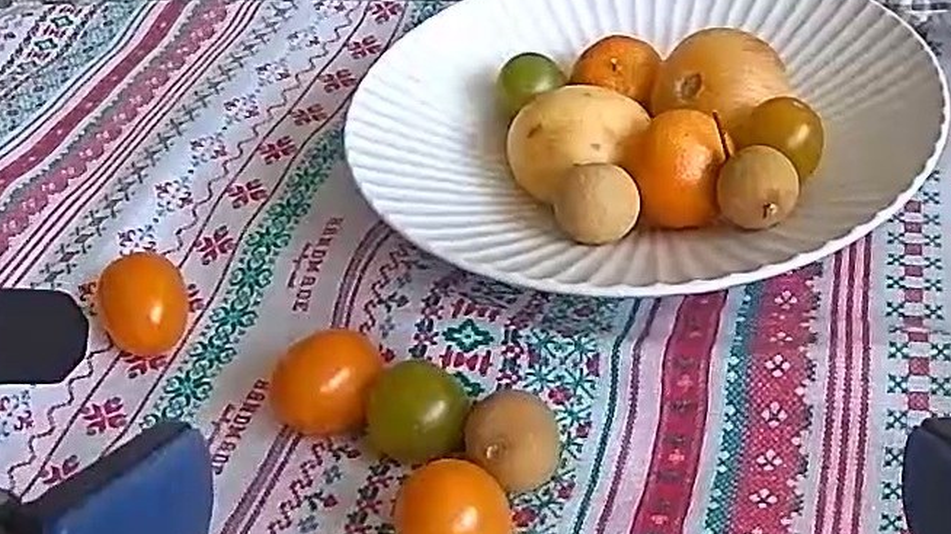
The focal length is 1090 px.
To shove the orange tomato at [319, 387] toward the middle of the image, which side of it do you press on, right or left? Left.
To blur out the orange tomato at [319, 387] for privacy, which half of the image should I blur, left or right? Left.
